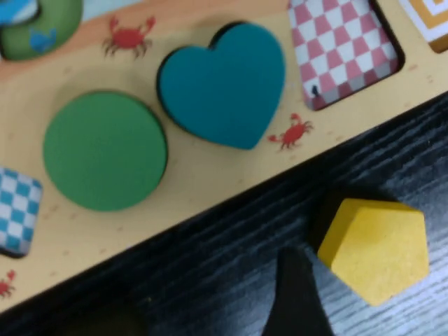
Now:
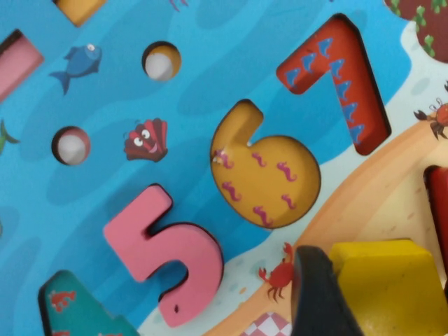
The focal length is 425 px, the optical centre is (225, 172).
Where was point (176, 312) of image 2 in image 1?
out of view
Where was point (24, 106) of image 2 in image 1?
out of view
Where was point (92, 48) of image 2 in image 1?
out of view
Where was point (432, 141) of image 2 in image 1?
out of view
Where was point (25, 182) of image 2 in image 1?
out of view
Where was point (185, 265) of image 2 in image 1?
out of view
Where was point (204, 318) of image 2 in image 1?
out of view
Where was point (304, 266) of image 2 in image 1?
on the gripper
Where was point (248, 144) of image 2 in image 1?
out of view
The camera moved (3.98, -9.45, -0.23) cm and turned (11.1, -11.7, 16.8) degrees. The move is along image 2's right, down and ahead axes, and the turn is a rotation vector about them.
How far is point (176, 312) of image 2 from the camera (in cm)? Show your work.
Same point in image 1: out of view, so can't triangulate
Depth: about 11.7 cm
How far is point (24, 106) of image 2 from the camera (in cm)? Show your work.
Same point in image 1: out of view, so can't triangulate
Depth: about 12.7 cm
